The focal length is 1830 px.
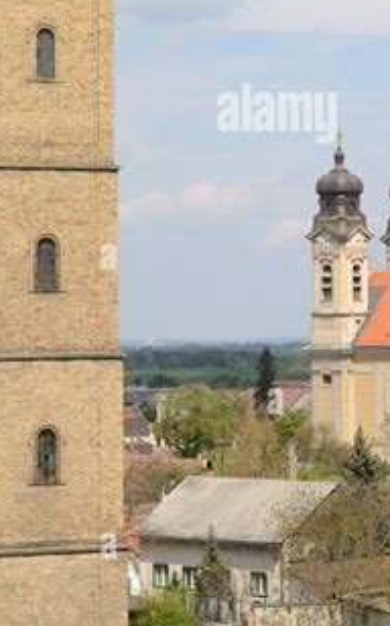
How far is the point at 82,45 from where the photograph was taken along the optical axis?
33123mm

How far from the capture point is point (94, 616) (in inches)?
1289

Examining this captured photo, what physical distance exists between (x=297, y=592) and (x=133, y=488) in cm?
2817

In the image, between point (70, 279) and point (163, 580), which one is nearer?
point (70, 279)

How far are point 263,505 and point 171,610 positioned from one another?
1484 cm

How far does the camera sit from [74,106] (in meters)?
33.1

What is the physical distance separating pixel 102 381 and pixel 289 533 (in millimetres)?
19960

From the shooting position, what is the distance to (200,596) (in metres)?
53.5

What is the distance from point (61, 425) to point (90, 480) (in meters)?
1.11

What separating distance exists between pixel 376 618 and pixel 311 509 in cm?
1098

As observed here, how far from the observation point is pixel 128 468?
79.6m

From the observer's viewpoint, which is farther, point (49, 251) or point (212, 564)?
point (212, 564)

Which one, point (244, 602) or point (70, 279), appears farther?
point (244, 602)

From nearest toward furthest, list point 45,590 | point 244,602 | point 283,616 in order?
point 45,590, point 283,616, point 244,602

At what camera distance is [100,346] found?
33262 mm

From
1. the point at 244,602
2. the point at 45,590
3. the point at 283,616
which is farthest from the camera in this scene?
the point at 244,602

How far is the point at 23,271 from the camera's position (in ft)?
108

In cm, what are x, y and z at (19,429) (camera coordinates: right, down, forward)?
(-309, 204, 3272)

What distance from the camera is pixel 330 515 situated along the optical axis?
51.7m

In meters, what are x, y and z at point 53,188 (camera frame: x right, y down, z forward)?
(-2.53, -2.24, 32.95)

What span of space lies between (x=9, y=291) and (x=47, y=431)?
8.49 feet

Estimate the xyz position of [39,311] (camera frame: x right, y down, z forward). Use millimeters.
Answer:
(-2764, -26, 32883)

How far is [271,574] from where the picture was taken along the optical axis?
52527mm
